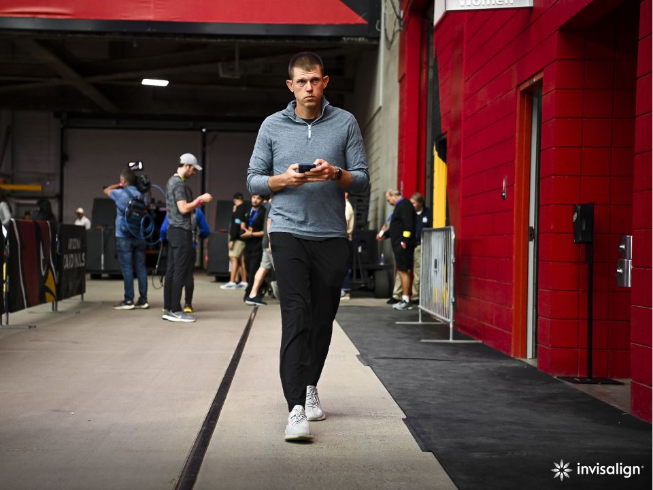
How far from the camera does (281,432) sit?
3.57m

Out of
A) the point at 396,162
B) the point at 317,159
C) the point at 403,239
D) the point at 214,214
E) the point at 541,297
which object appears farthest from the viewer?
the point at 214,214

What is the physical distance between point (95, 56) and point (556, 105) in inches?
766

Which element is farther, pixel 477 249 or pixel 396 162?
pixel 396 162

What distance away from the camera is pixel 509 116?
6.27m

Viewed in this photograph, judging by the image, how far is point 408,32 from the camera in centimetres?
1195

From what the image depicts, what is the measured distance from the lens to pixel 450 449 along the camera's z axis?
10.9 ft

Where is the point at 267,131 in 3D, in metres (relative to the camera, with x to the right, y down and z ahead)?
(-0.29, -0.56, 3.71)

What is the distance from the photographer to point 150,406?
4.08 meters

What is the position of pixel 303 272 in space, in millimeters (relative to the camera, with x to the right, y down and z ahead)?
(-112, 131, 3577)

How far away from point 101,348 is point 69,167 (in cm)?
1990

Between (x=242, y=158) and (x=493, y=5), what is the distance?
66.7 feet

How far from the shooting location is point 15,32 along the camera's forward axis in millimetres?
12549

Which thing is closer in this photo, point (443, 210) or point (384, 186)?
point (443, 210)

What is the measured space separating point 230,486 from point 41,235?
20.7 ft

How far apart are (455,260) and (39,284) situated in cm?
451

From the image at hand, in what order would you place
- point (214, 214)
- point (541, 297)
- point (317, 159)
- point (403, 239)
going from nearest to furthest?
point (317, 159) < point (541, 297) < point (403, 239) < point (214, 214)

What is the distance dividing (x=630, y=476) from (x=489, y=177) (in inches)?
161

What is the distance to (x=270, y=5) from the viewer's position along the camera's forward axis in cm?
1260

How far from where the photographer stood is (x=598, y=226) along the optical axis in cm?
522

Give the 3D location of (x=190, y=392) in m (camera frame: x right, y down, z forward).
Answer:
(-0.82, 0.88, 4.49)

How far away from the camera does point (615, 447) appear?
3.45 metres

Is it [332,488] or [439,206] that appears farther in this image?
[439,206]
